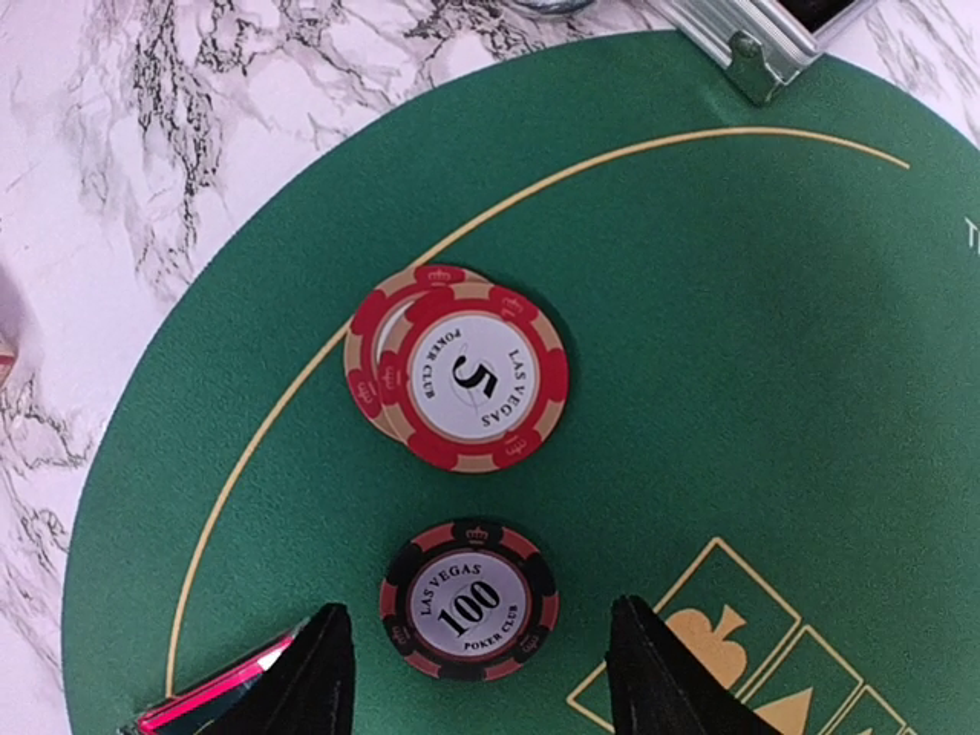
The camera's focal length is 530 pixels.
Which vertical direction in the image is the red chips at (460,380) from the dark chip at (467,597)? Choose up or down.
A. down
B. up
B
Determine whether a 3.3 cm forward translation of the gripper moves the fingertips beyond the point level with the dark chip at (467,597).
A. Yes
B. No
A
